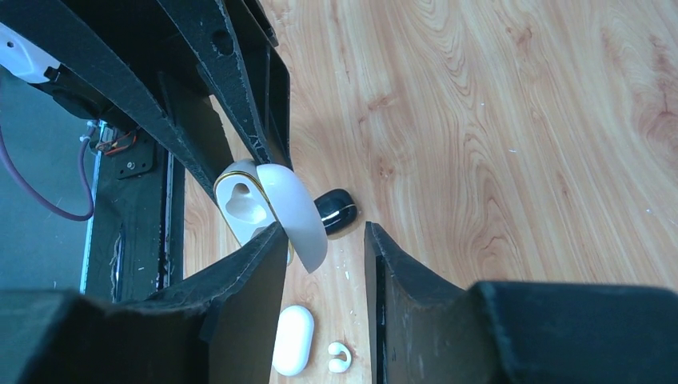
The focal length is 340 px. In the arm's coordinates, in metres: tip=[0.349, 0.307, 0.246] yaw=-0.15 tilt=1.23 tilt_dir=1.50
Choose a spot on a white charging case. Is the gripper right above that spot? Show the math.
White charging case: pixel (262, 195)
Spot straight below the gripper: (321, 231)
Error right in the image ~ -0.021 m
Error up in the image ~ 0.012 m
Image right, in the arm's axes = (cos(yaw), sin(yaw)) = (cos(-0.15), sin(-0.15)) = (0.989, -0.149)
Image up, in the arm's axes = (-sin(yaw), cos(yaw)) = (0.149, 0.989)
Move = error right * image right + error up * image up = -0.021 * (0.989, -0.149) + 0.012 * (0.149, 0.989) = (-0.019, 0.015) m
Goal = tip + move = (0.349, 0.307) + (-0.019, 0.015) = (0.330, 0.322) m
Distance to move = sqrt((-0.019)**2 + 0.015**2) = 0.024 m
Lined up (within 0.02 m)? 0.024 >= 0.02, so no
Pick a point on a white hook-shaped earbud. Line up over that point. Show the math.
White hook-shaped earbud: pixel (337, 366)
Spot straight below the gripper: (321, 231)
Error right in the image ~ -0.049 m (measured in the arm's xy plane; from this camera angle, the point appears right of the landing spot)
Error up in the image ~ -0.082 m
Image right, in the arm's axes = (cos(yaw), sin(yaw)) = (cos(-0.15), sin(-0.15)) = (0.989, -0.149)
Image up, in the arm's axes = (-sin(yaw), cos(yaw)) = (0.149, 0.989)
Move = error right * image right + error up * image up = -0.049 * (0.989, -0.149) + (-0.082) * (0.149, 0.989) = (-0.061, -0.074) m
Goal = tip + move = (0.349, 0.307) + (-0.061, -0.074) = (0.288, 0.233) m
Distance to move = sqrt((-0.061)**2 + (-0.074)**2) = 0.096 m
Lined up before moving (within 0.02 m)? 0.096 >= 0.02, so no
